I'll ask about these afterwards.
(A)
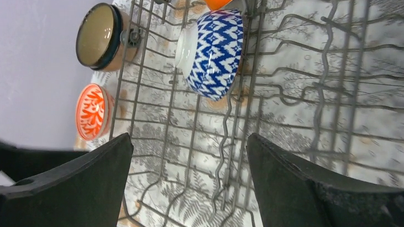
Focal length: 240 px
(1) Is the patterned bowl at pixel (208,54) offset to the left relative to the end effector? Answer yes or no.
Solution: No
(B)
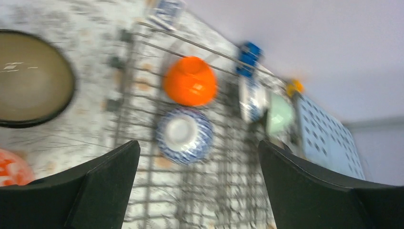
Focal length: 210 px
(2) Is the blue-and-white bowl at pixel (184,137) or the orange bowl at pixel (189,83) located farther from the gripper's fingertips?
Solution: The orange bowl
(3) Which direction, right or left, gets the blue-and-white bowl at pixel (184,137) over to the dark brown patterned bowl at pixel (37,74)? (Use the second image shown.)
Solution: Left
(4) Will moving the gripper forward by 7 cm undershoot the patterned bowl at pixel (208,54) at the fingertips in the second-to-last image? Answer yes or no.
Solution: Yes
